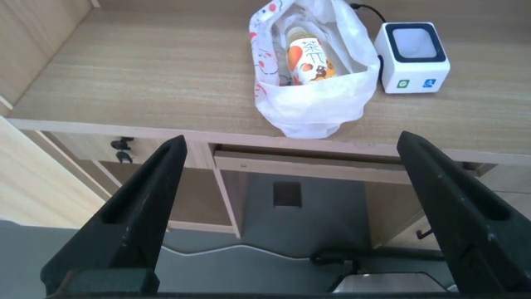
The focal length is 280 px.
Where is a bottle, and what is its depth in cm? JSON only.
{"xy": [310, 66], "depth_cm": 42.0}
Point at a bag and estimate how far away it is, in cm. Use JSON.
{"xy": [307, 109], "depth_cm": 37.0}
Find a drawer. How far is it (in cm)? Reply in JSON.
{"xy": [89, 145], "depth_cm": 50.8}
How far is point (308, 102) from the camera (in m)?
0.363
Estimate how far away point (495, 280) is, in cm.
7.4
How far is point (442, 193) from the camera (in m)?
0.096
